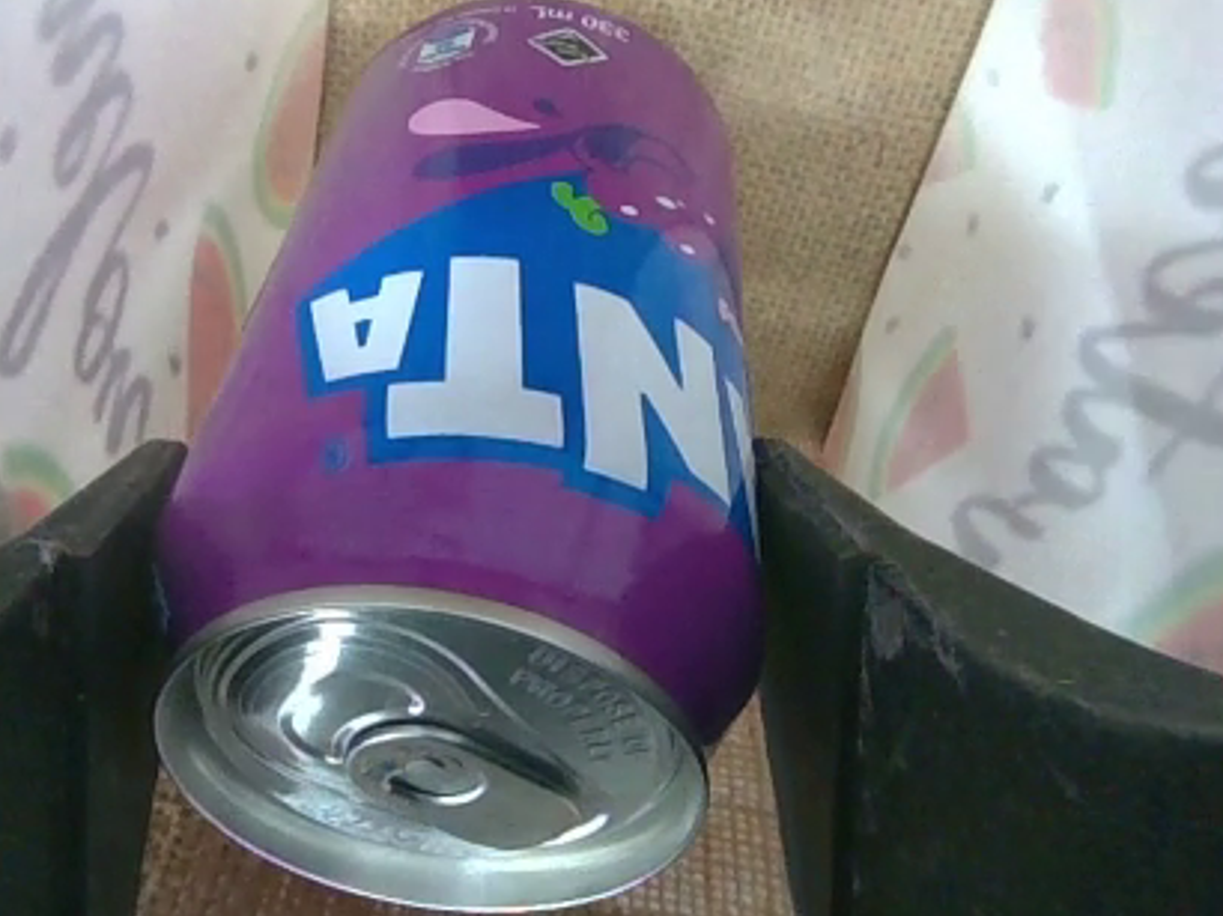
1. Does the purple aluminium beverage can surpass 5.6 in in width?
No.
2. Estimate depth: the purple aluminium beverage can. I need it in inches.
3.8 in.
